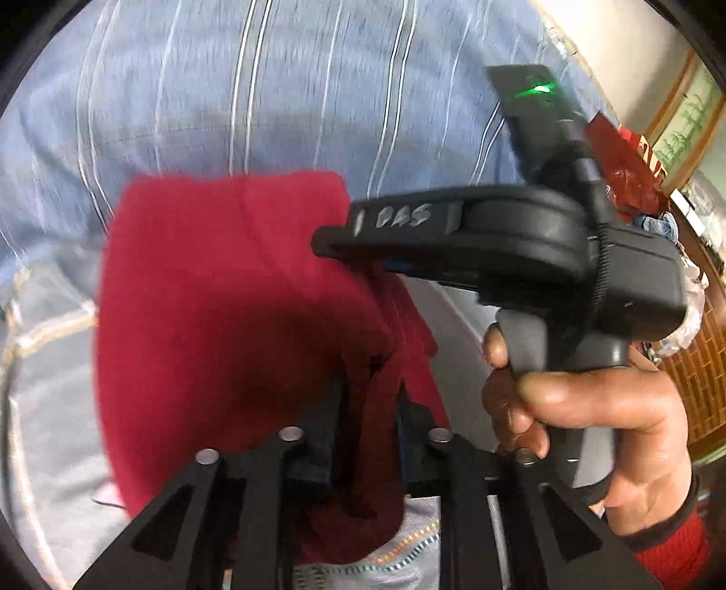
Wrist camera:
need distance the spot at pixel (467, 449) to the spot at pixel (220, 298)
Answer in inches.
Around 4.4 inches
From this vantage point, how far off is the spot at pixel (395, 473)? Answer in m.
Around 0.099 meters
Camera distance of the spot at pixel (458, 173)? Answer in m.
Around 0.355 meters
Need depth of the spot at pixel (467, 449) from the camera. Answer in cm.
Around 7.1 centimeters
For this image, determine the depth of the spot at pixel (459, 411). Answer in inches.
Around 7.8 inches
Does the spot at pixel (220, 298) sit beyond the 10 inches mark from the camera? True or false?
False
